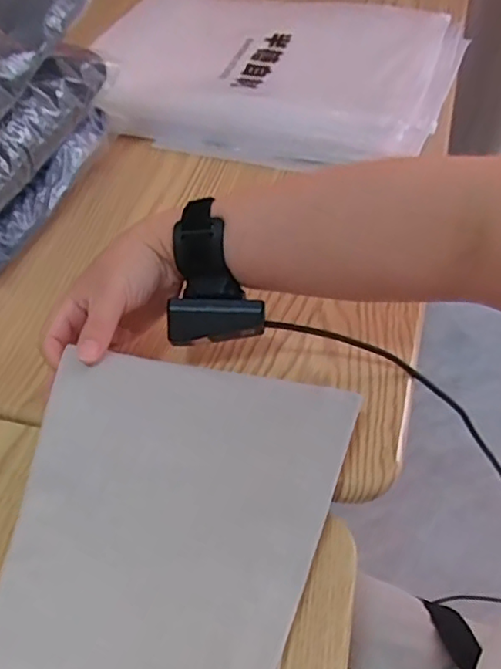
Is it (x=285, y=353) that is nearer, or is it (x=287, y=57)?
(x=285, y=353)

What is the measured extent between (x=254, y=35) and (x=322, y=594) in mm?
755

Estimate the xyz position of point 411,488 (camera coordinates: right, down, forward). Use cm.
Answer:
(32.3, 32.4, 116.8)

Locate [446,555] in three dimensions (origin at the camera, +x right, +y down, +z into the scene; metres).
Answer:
(0.372, 0.433, 1.084)

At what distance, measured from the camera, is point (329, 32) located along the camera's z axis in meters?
0.822

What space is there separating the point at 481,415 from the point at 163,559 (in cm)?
112.4

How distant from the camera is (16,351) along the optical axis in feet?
1.581

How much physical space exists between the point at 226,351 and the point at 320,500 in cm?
15.5

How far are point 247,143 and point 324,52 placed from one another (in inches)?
8.15

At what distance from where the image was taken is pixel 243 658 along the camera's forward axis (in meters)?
0.303

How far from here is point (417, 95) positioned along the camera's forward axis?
708 mm

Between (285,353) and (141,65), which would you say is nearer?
(285,353)

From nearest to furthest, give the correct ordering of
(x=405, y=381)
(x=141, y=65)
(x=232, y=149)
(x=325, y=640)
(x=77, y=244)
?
1. (x=325, y=640)
2. (x=405, y=381)
3. (x=77, y=244)
4. (x=232, y=149)
5. (x=141, y=65)

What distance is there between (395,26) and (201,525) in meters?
0.732

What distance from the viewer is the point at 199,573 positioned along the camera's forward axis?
1.088ft

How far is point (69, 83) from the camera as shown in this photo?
1.866ft

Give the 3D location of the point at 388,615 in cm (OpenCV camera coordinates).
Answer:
(12.9, 26.7, 51.9)

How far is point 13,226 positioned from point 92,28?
2.476 feet

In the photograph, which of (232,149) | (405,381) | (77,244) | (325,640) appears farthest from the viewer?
(232,149)

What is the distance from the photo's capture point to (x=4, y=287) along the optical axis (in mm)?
539

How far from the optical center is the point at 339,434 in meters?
0.375

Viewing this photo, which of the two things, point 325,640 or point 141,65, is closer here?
point 325,640

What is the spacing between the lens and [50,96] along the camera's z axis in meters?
0.551
